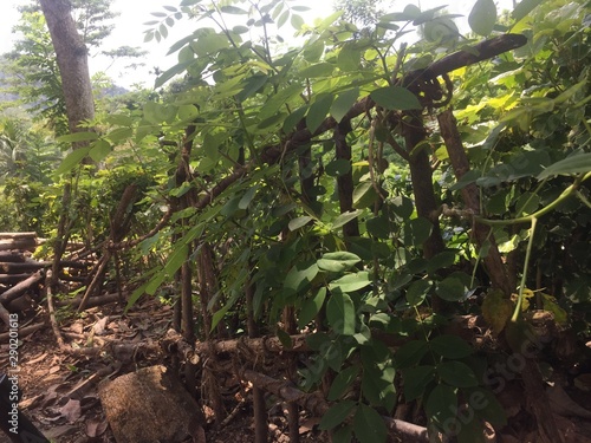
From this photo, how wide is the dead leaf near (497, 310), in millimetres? The dead leaf near (497, 310): about 66 millimetres.
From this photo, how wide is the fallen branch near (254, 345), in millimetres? The fallen branch near (254, 345): about 49 millimetres.
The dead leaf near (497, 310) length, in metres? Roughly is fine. I'd say 0.10 metres.
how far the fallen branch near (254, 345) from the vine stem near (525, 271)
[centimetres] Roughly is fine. They're about 112 centimetres apart.
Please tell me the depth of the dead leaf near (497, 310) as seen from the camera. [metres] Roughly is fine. 1.59 metres, roughly.
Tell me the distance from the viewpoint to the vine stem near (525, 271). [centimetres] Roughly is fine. Roughly 139 centimetres.
